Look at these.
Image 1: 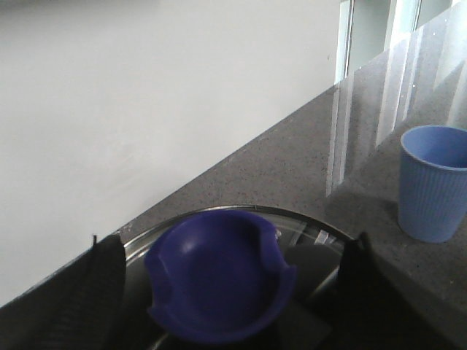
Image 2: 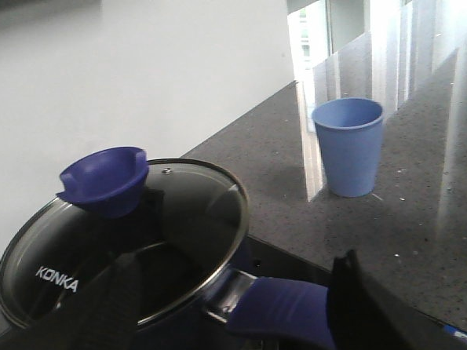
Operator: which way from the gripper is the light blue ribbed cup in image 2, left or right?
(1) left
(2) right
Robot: 2
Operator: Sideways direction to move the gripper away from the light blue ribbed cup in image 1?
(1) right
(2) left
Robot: 2
